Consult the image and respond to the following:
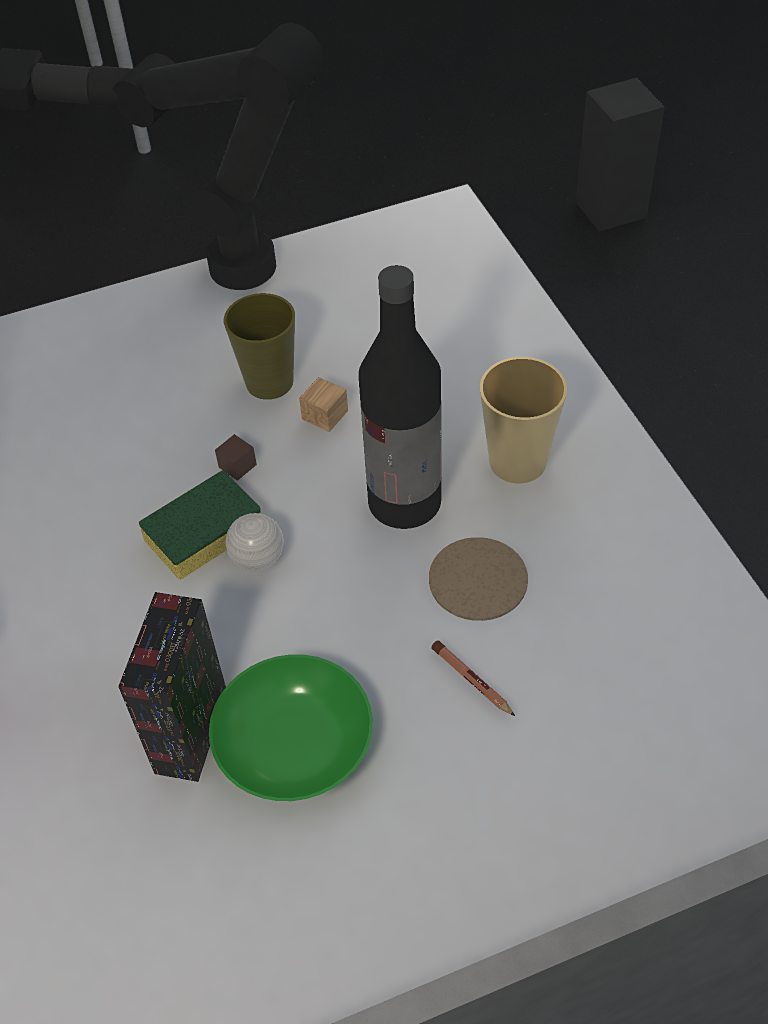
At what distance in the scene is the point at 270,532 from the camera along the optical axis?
3.894 feet

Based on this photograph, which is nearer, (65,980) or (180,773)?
(65,980)

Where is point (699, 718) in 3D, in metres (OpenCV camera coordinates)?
(0.284, 0.186, 1.101)

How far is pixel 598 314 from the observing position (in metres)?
2.321

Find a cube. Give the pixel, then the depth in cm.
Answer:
[323, 404], 130.7 cm

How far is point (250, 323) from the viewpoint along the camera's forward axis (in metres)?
1.347

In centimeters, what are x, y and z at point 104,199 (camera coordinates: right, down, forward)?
(-59.2, -66.2, 259.4)

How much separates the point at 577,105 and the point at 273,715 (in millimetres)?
2029

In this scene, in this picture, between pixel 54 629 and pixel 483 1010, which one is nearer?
pixel 483 1010

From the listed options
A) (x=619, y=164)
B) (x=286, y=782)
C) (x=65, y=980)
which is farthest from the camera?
(x=619, y=164)

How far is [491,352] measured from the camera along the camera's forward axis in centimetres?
139.7

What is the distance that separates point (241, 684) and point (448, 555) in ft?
0.815

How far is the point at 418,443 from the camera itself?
3.765 feet

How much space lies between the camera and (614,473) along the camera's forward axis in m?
1.280

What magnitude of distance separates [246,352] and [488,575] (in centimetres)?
35.3

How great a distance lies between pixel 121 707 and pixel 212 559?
181 mm

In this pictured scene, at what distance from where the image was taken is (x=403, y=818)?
1.053 m

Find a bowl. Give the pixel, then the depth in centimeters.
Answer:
[290, 727], 110.7 centimeters

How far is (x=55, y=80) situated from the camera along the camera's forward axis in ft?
4.946
